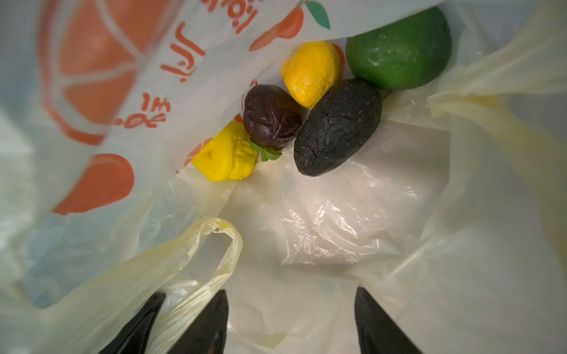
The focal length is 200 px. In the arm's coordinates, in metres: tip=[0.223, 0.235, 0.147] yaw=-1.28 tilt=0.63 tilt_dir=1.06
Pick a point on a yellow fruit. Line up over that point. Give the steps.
Yellow fruit: pixel (311, 69)
Spot straight below the gripper: (341, 230)
Gap right in the image ≈ -0.013 m
Gap up in the image ≈ 0.137 m
Image right, in the arm's axes = (cos(yaw), sin(yaw)) = (cos(-1.28), sin(-1.28)) = (0.287, -0.958)
Image up, in the arm's axes = (-sin(yaw), cos(yaw)) = (0.958, 0.287)
Move = gap right · image right + gap up · image up = -0.013 · (0.287, -0.958) + 0.137 · (0.958, 0.287) = (0.128, 0.052) m
Target = tip + move = (0.223, 0.235) + (0.128, 0.052) = (0.351, 0.287) m
Distance to move = √(0.128² + 0.052²) = 0.138 m
Lined up before the move (within 0.02 m)? 0.138 ≥ 0.02, so no
